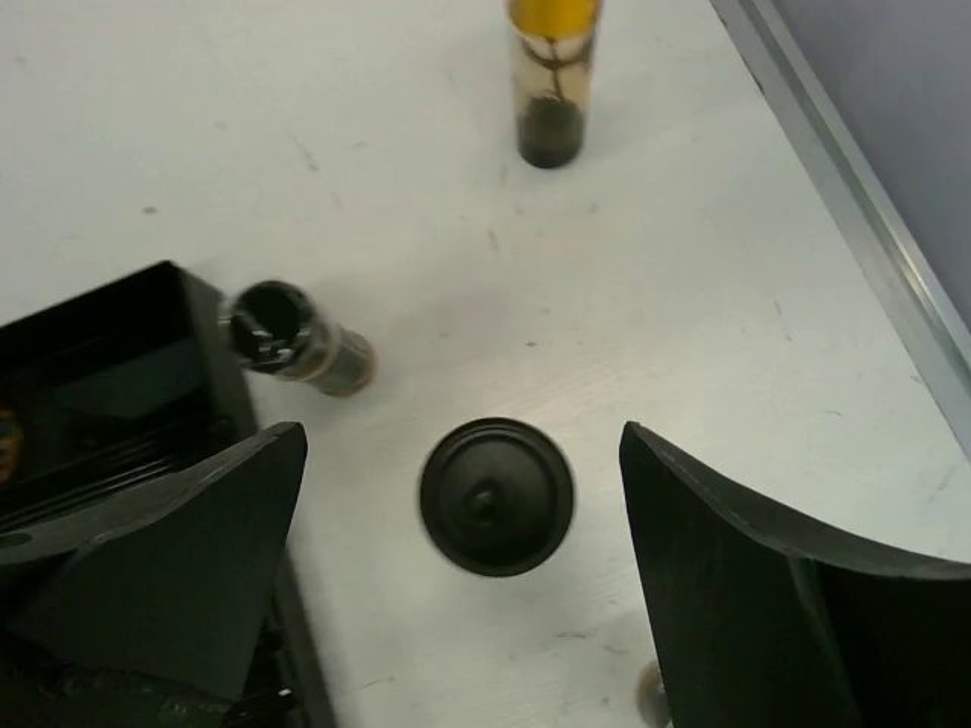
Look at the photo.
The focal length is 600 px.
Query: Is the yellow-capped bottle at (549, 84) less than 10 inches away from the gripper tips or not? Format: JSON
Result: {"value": true}
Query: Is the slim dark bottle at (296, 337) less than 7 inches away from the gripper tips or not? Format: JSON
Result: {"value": true}
